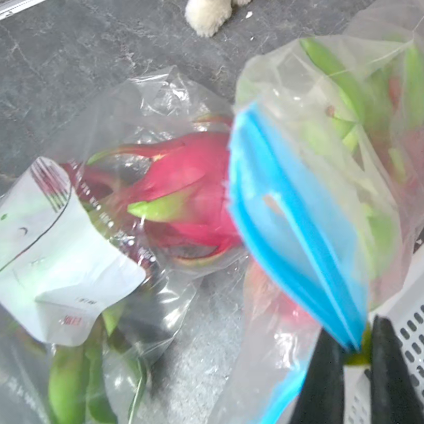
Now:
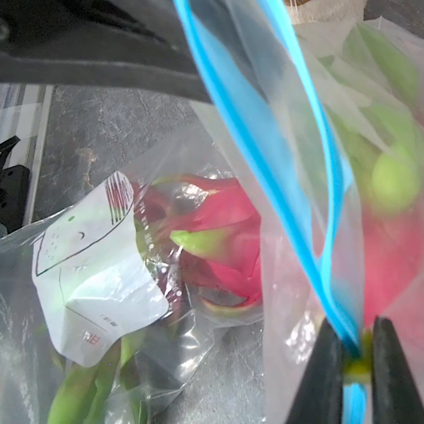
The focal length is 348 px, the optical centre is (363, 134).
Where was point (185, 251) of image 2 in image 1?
[147, 220]
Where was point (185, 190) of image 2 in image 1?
[124, 161]
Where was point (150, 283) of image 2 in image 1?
[121, 258]
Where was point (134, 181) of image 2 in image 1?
[63, 163]
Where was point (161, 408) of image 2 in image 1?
[157, 357]
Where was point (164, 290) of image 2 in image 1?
[137, 260]
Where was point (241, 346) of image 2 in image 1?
[220, 287]
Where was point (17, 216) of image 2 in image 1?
out of view
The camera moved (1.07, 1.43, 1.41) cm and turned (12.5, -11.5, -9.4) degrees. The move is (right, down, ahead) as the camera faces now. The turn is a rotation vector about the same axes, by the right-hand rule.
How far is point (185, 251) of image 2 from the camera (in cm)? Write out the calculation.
Match in image 1: (147, 220)
Lens distortion: small, but non-square pixels can throw off triangulation
Depth ≈ 24.7 cm
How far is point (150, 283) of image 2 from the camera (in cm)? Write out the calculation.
Match in image 1: (121, 258)
Lens distortion: small, but non-square pixels can throw off triangulation
Depth ≈ 23.6 cm
